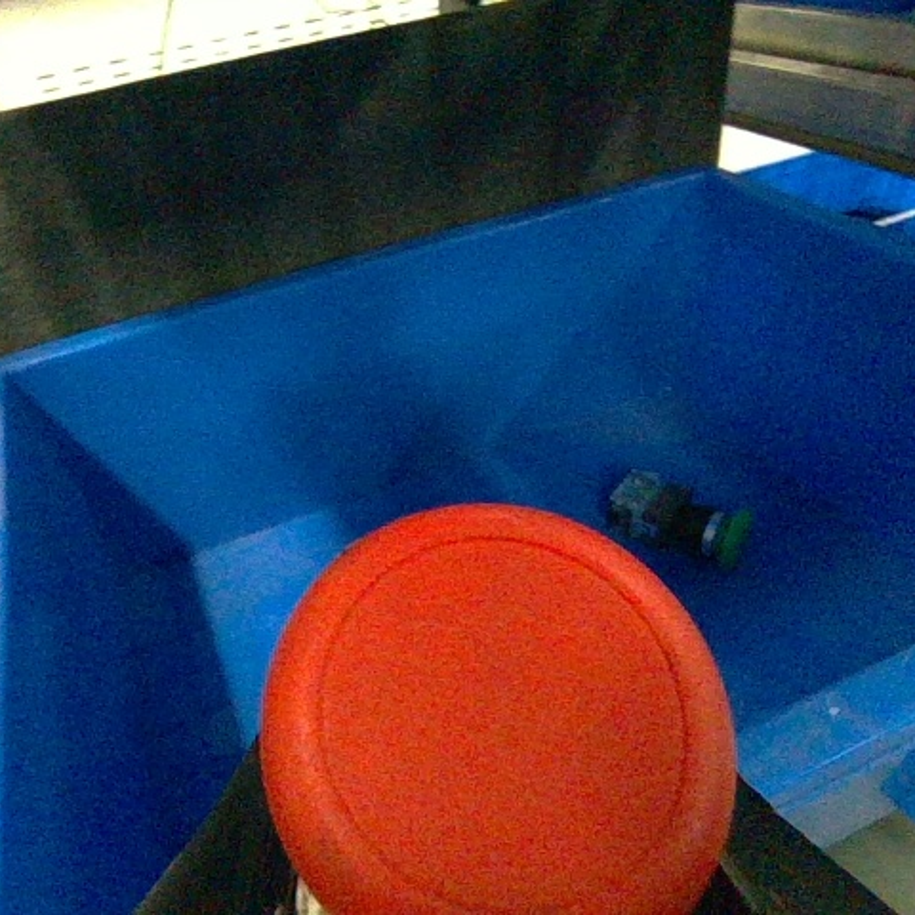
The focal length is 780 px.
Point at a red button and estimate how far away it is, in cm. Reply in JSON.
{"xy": [498, 734], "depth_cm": 6.4}
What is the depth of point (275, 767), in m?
0.061
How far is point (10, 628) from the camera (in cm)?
26.8
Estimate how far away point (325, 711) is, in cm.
6.2
